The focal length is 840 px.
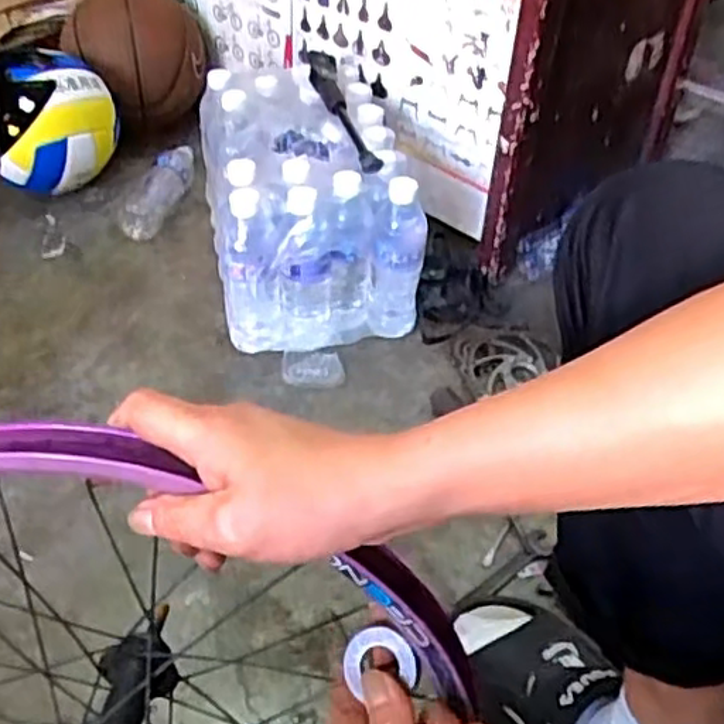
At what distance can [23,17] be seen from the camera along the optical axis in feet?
4.285

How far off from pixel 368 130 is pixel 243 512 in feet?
2.457

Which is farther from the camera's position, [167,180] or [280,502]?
[167,180]

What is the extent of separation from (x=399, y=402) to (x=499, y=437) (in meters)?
0.656

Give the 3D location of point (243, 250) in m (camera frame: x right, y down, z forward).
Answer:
(-0.132, -0.124, 0.923)

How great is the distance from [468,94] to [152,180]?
0.488 m

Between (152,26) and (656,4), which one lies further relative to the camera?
(152,26)

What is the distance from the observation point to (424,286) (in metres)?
1.093

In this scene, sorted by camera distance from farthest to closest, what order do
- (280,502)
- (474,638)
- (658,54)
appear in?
(658,54), (474,638), (280,502)

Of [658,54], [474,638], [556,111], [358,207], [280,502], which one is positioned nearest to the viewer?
[280,502]

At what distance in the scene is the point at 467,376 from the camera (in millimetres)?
1018

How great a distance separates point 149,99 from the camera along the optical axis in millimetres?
1305

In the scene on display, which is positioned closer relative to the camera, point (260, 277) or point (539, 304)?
point (260, 277)

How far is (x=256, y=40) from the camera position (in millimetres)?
1269

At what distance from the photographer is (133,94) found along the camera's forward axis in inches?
50.67

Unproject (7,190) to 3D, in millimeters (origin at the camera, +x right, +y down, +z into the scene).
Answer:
(-497, -241, 1146)

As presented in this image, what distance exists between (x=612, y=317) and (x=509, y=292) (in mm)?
711

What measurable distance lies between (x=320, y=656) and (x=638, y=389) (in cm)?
53.1

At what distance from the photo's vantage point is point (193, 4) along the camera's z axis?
1.328 m

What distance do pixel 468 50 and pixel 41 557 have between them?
2.492ft

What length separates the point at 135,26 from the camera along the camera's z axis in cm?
127.7

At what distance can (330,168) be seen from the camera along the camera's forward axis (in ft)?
3.150

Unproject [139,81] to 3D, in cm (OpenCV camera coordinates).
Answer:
(-35.2, -44.3, 128.2)
